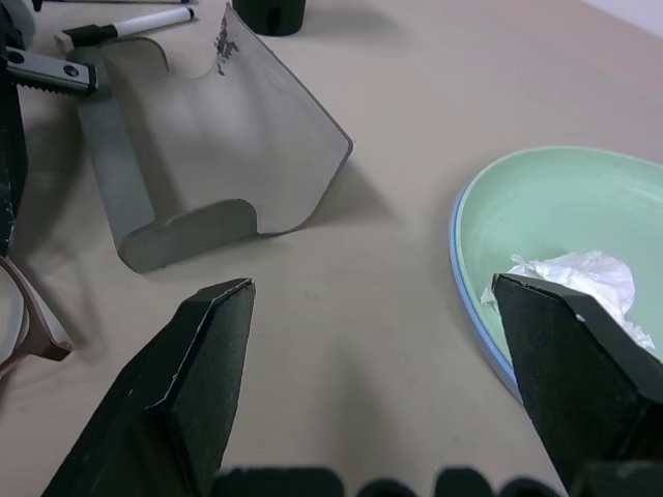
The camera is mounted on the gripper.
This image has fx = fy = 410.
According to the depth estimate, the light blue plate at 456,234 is 18.6 centimetres from the camera.
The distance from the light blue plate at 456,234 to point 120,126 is 16.7 centimetres.
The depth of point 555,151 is 23.5 centimetres.
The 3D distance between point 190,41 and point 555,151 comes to 26.3 centimetres.
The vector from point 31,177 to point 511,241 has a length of 24.6 centimetres.
